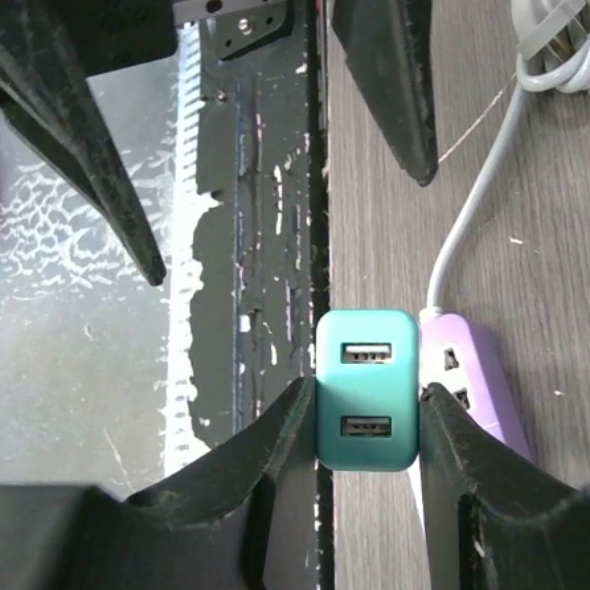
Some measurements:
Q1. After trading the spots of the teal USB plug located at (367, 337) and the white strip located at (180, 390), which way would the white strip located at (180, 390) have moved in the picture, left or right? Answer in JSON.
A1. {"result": "right"}

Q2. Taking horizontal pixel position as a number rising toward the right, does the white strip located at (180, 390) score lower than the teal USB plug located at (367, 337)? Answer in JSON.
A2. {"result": "yes"}

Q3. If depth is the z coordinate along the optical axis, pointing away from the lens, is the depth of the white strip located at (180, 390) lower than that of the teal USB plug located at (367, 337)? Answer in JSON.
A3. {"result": "no"}

